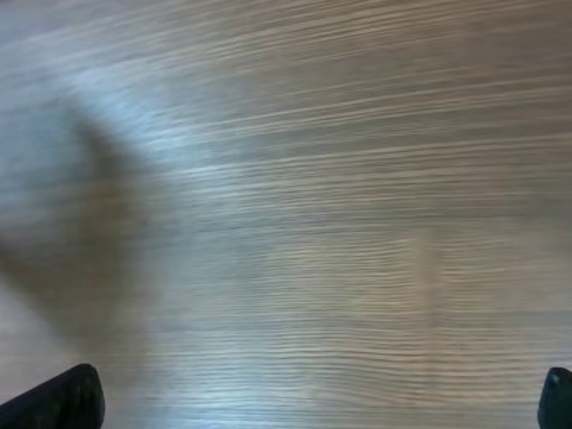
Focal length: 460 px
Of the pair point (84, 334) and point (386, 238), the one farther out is point (84, 334).
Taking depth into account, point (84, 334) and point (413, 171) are 9 in apart.
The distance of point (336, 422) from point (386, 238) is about 5 in.
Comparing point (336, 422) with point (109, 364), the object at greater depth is point (109, 364).
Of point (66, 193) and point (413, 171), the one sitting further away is point (66, 193).
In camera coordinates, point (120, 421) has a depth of 12 in.
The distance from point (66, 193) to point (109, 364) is 5 in.
